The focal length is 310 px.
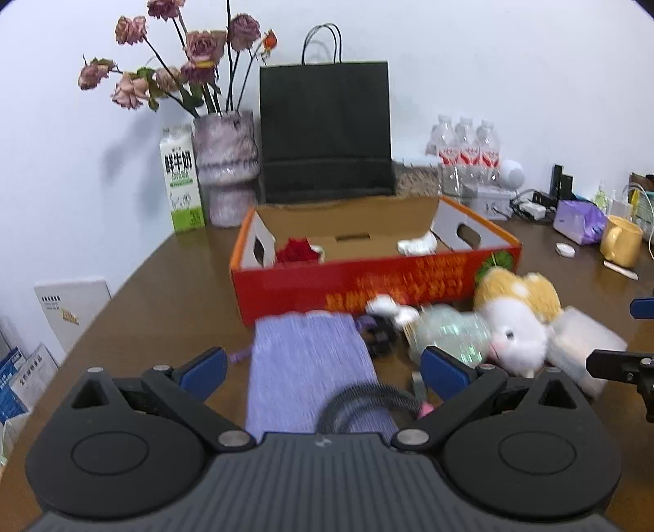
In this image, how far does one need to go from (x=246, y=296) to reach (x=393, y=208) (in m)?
0.32

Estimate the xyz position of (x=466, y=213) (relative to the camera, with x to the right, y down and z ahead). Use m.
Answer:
(0.220, -0.093, 0.432)

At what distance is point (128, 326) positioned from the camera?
323 mm

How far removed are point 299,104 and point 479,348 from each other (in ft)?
1.73

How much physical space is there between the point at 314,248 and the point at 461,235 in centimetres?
23.0

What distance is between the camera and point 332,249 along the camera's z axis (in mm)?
486

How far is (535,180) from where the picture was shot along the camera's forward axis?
27.95 inches

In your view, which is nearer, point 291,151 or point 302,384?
point 302,384

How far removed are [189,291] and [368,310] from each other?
252mm

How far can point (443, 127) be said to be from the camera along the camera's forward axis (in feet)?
2.02

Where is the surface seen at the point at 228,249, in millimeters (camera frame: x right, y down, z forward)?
(-168, -43, 520)

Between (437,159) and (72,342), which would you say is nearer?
(437,159)

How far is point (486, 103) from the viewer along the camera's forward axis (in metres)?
0.61

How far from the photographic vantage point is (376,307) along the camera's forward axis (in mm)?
288

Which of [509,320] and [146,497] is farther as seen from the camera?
[509,320]

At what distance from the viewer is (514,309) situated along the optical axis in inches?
9.31

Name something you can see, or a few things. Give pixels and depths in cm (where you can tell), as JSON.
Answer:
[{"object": "purple cloth", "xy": [310, 364], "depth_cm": 22.3}, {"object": "red cardboard box", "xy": [368, 286], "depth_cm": 30.3}, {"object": "clear glittery ball", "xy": [449, 335]}, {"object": "milk carton", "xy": [182, 180], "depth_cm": 58.6}, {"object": "frosted white box", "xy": [580, 348], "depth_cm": 19.8}, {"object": "black paper bag", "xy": [324, 131], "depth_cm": 55.2}]

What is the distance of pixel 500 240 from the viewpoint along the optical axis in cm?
34.7
